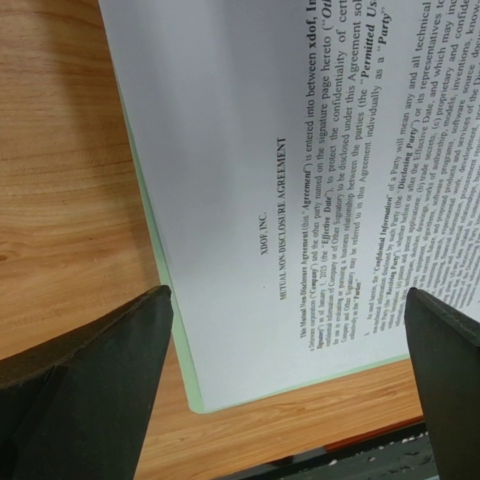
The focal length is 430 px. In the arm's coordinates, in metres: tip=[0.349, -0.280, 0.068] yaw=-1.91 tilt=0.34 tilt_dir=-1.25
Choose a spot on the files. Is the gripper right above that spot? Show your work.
Files: at (338, 151)
Spot straight below the gripper: (257, 215)
Offset right in the image ~ 0.035 m
Offset up in the image ~ 0.027 m
Image right, in the arm's axes = (cos(yaw), sin(yaw)) = (cos(-1.91), sin(-1.91)) = (-0.333, -0.943)
Image up, in the arm's axes = (-sin(yaw), cos(yaw)) = (0.943, -0.333)
Move = offset right * image right + offset up * image up = 0.035 * (-0.333, -0.943) + 0.027 * (0.943, -0.333) = (0.014, -0.042) m
New position = tip + move = (0.349, -0.280) + (0.014, -0.042) = (0.363, -0.322) m
Distance to move = sqrt(0.014**2 + (-0.042)**2) = 0.044 m
Lined up (within 0.02 m)? 0.044 >= 0.02, so no
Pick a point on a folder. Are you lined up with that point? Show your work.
Folder: at (196, 399)
Spot straight below the gripper: (257, 215)
Offset right in the image ~ -0.043 m
Offset up in the image ~ -0.136 m
Image right, in the arm's axes = (cos(yaw), sin(yaw)) = (cos(-1.91), sin(-1.91)) = (-0.333, -0.943)
Image up, in the arm's axes = (-sin(yaw), cos(yaw)) = (0.943, -0.333)
Move = offset right * image right + offset up * image up = -0.043 * (-0.333, -0.943) + (-0.136) * (0.943, -0.333) = (-0.114, 0.086) m
New position = tip + move = (0.349, -0.280) + (-0.114, 0.086) = (0.235, -0.194) m
Distance to move = sqrt((-0.114)**2 + 0.086**2) = 0.143 m
Lined up (within 0.02 m)? 0.143 >= 0.02, so no
